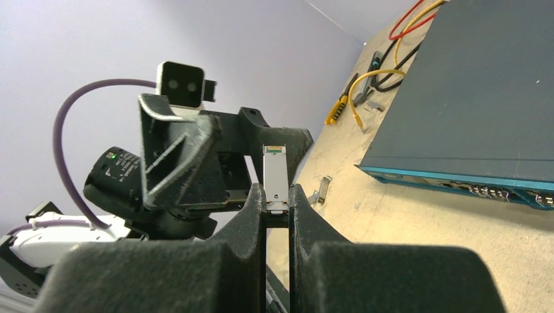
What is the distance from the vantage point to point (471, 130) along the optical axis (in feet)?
0.850

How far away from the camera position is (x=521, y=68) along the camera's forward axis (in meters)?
0.244

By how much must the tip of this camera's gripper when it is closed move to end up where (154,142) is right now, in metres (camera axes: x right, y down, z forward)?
(-0.094, -0.040, 0.063)

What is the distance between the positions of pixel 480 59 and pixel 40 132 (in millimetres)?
835

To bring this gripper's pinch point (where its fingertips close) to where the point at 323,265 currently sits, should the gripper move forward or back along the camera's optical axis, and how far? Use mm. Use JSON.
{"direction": "back", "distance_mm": 115}

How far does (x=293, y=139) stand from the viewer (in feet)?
0.663

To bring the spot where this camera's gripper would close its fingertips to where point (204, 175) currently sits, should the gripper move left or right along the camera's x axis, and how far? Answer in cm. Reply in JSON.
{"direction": "left", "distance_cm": 6.0}

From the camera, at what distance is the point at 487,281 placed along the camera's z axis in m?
0.034

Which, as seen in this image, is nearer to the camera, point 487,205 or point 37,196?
point 487,205

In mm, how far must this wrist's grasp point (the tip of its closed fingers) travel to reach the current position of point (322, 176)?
488

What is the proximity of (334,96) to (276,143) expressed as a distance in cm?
68.1

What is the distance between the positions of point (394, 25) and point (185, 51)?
54.7 centimetres

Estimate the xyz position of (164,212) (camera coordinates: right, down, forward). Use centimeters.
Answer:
(-11.6, 5.2, 28.0)

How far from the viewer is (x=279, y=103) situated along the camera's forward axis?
2.650ft

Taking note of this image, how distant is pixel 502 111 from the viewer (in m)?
0.239

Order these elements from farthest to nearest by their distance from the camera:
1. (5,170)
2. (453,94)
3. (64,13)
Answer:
(64,13) > (5,170) > (453,94)

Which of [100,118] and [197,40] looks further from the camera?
[197,40]

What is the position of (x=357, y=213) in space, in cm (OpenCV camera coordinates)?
(11.5, 8.1, 43.4)

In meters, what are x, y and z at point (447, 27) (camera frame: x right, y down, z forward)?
(0.228, -0.184, 0.388)

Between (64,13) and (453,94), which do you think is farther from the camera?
(64,13)

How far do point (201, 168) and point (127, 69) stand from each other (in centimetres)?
67.3

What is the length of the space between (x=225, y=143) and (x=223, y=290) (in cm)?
23.0

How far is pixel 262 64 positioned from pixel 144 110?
0.633m

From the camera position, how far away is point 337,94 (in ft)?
2.817

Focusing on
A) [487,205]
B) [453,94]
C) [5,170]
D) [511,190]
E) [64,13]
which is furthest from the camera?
[64,13]

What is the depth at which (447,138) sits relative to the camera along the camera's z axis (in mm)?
281

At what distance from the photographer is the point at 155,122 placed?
210 millimetres
